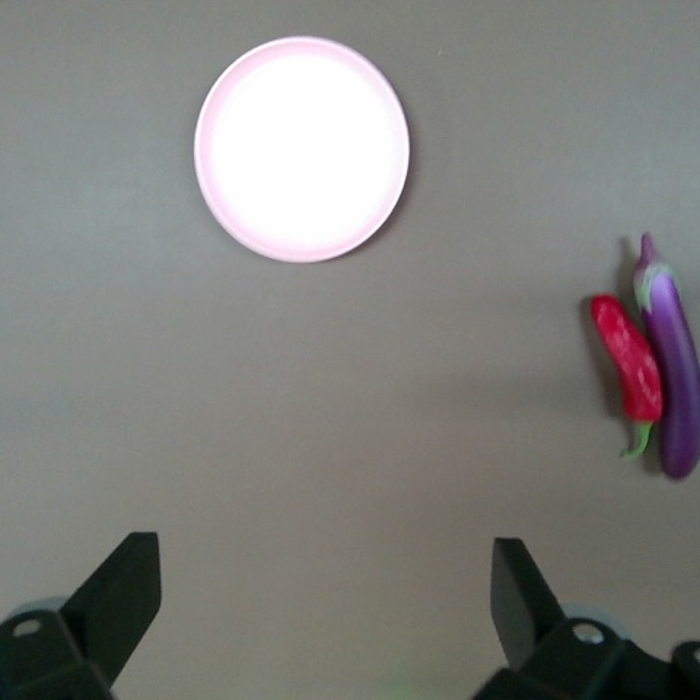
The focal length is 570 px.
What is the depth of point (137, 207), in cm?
55.4
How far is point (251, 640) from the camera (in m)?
0.64
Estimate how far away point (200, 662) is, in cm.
64.3
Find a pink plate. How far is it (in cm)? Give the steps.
Location: (302, 149)
Opposite edges: (302, 37), (302, 261)
Span in pixels = 261 - 37 = 224 px
Real span ≈ 19.9 cm
Distance from the camera = focal length × real span / span in pixels = 570 × 19.9 / 224 = 50.6 cm
